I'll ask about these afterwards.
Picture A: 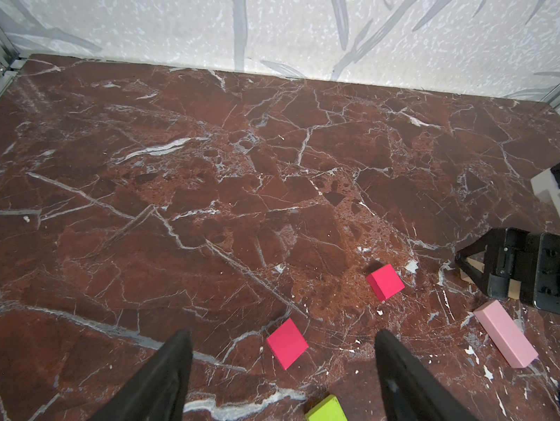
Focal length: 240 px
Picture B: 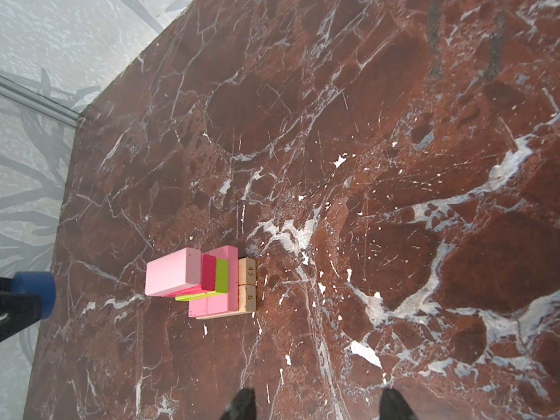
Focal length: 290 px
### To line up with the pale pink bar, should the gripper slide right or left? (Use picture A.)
Right

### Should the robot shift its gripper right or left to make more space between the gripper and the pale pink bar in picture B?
Right

